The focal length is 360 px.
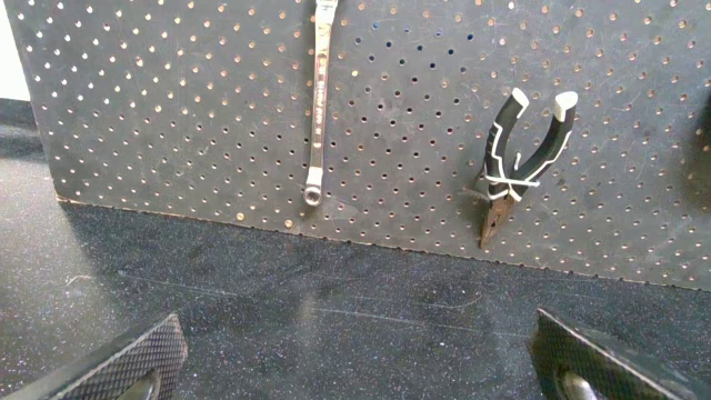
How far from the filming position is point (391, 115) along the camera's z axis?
1.049ft

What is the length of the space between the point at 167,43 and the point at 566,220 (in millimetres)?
403

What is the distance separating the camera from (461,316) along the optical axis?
306 mm

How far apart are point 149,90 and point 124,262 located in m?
0.16

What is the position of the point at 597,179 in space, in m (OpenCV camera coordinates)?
(0.227, -0.020, 0.325)

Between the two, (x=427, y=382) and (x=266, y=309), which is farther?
(x=266, y=309)

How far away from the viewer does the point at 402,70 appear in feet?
0.99

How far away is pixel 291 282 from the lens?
1.056 feet

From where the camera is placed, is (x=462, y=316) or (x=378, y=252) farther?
(x=378, y=252)

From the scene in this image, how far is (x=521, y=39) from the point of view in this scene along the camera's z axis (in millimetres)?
284

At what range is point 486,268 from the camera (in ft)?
1.20

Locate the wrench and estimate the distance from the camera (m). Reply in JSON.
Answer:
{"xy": [319, 100], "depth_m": 0.314}

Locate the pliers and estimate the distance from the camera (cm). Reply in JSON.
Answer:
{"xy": [542, 155], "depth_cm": 28.2}

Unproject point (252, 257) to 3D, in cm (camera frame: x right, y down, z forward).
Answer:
(-9.1, 5.4, 34.6)

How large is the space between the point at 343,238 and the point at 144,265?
18.9cm

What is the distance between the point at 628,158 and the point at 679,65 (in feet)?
0.26

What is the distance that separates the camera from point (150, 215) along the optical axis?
0.39 m

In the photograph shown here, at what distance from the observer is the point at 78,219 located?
37.0 cm

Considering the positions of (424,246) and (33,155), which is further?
(33,155)
